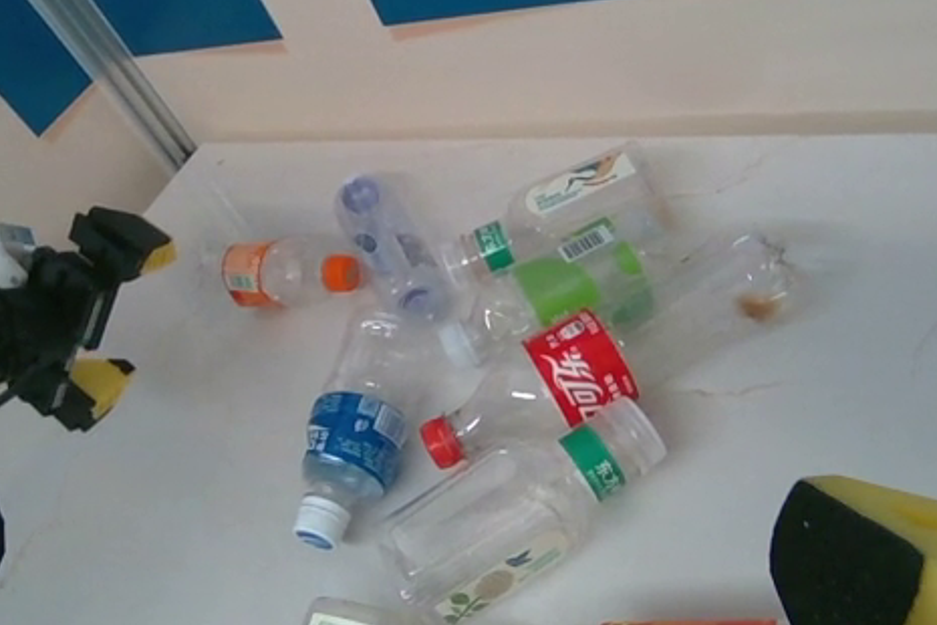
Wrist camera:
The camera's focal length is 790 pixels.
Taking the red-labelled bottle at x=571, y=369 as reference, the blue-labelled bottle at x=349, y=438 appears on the left side in the photo.
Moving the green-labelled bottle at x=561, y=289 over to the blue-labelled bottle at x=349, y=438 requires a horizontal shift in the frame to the left.
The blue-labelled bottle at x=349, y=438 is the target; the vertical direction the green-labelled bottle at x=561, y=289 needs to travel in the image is down.
